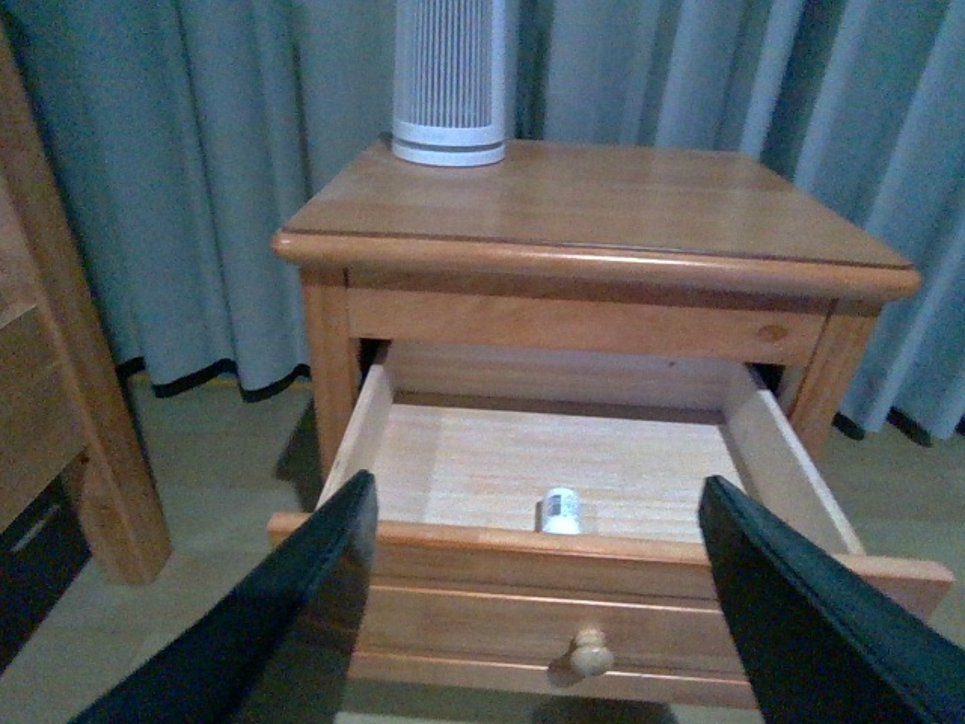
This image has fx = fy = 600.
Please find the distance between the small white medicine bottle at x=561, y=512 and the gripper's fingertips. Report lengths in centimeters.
approx. 34.8 centimeters
